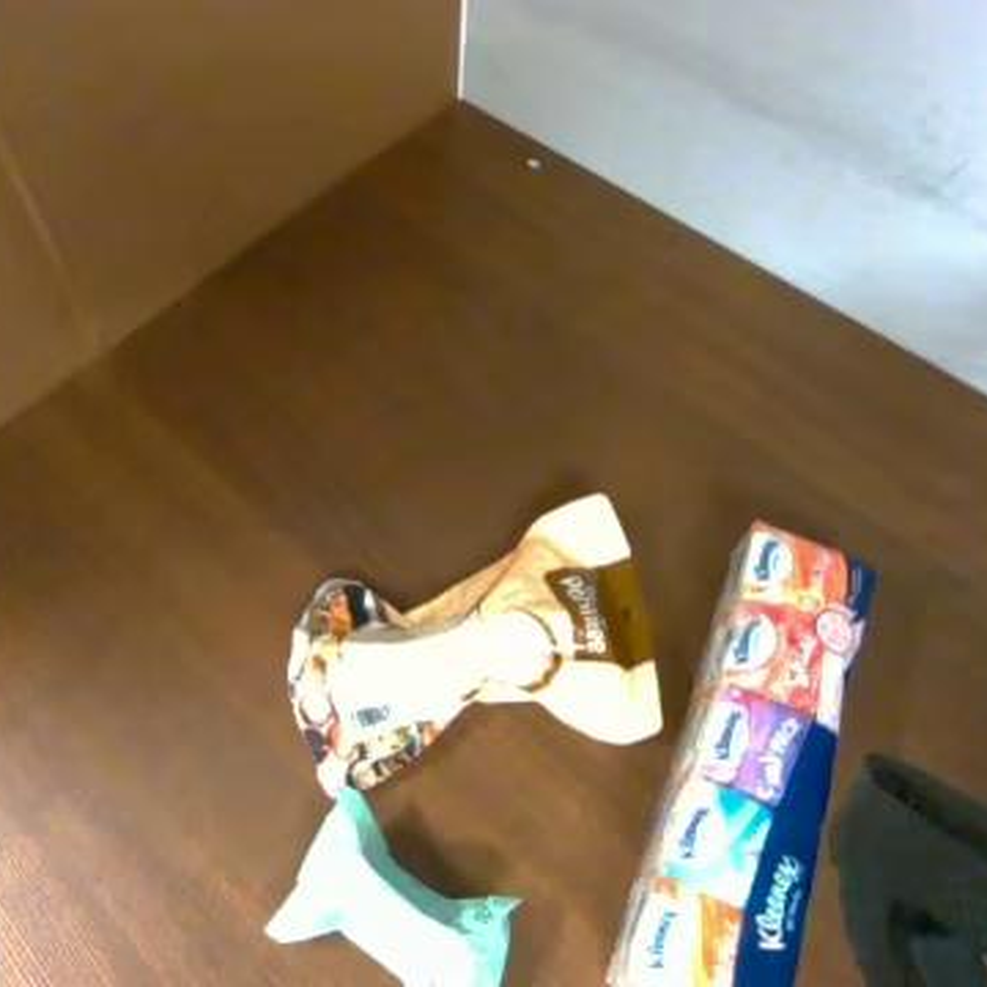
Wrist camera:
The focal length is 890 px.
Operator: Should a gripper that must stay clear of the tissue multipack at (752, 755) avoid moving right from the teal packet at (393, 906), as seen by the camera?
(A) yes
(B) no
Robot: (A)
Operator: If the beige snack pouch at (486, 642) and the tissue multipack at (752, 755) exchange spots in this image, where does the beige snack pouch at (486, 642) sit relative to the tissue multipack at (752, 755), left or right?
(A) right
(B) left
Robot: (A)
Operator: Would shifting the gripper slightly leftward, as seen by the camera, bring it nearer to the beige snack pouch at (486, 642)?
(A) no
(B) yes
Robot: (A)
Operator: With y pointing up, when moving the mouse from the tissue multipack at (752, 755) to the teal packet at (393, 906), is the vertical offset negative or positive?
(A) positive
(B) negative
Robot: (B)
